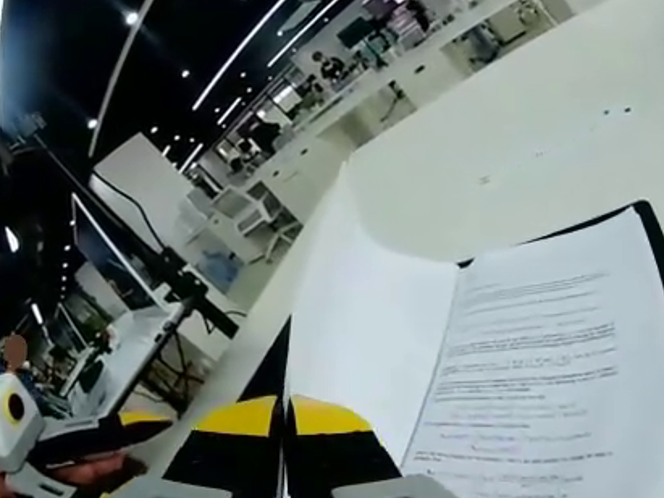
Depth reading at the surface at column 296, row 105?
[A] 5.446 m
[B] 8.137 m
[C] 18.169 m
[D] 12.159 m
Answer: [A] 5.446 m
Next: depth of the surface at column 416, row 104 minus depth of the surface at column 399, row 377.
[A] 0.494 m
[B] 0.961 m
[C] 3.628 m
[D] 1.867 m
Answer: [D] 1.867 m
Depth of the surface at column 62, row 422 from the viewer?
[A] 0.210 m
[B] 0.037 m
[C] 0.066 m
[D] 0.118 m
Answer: [A] 0.210 m
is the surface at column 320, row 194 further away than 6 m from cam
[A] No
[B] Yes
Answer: [A] No
